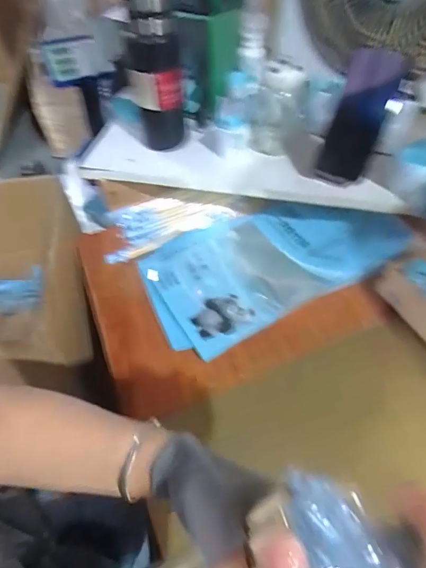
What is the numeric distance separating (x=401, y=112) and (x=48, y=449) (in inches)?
23.94

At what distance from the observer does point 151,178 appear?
1.860 feet

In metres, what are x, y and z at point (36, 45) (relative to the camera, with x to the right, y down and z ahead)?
(-0.676, -0.911, 1.325)

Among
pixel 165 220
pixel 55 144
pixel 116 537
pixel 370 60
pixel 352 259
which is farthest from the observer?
pixel 55 144

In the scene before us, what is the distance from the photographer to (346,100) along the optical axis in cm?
48.7

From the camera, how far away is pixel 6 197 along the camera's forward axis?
65.9cm

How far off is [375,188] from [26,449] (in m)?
0.542

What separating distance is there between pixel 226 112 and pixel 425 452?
61.5 centimetres

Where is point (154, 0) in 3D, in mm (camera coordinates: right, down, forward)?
(-75, -363, 444)

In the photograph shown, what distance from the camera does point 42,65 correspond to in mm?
1414

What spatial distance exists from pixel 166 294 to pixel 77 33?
4.012ft

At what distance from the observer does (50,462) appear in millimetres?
280

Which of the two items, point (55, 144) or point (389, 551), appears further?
point (55, 144)

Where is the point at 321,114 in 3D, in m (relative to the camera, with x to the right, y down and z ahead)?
(0.196, -0.306, 0.627)

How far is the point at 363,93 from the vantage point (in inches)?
18.84

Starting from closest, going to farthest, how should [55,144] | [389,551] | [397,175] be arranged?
[389,551] < [397,175] < [55,144]

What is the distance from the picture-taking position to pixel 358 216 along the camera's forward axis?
580 mm

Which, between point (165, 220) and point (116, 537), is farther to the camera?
point (165, 220)

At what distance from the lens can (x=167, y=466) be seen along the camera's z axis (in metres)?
0.258

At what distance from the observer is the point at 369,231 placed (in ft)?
1.861

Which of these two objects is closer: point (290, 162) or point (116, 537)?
point (116, 537)

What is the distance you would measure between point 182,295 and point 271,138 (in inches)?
12.33

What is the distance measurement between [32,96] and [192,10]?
49.47 inches
